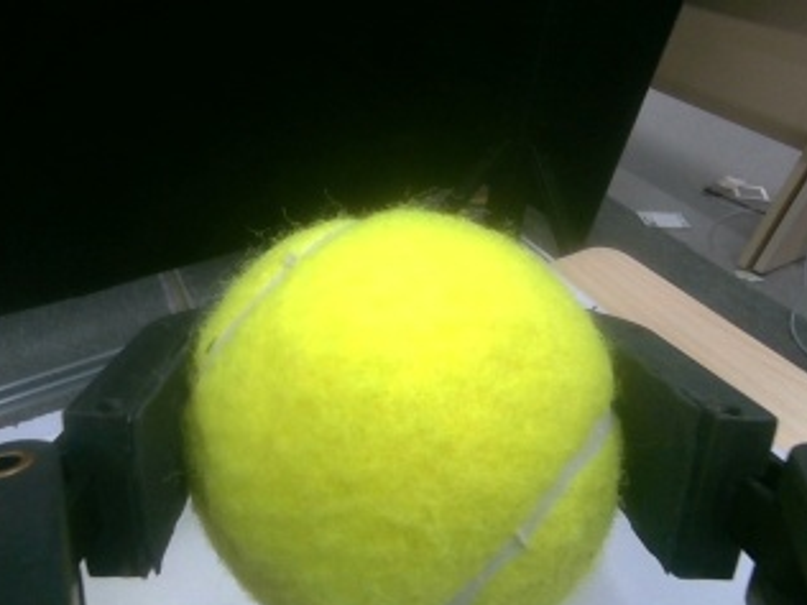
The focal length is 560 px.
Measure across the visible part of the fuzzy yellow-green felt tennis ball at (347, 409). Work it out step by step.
True size ≈ 5.9 cm
Edges: (187, 409), (609, 409)
Apparent size = 609 − 187 = 422 px
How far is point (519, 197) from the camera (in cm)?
146.3
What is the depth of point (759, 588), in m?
0.066
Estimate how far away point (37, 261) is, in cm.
111.3
